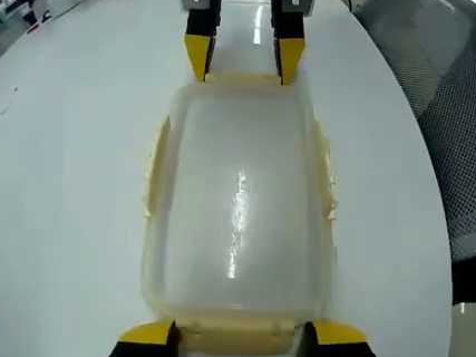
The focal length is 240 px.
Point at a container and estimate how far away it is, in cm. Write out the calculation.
Pixel: (240, 202)
Edge pixels: (147, 210), (330, 221)
Size in the image = sqrt((330 - 147)^2 + (221 - 210)^2) = 183 px
True size: about 11.4 cm
Depth = focal length * true size / size in the image = 240 * 11.4 / 183 = 15.0 cm
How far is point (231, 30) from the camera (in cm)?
22.3
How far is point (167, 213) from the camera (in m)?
0.14
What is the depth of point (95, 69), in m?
0.20
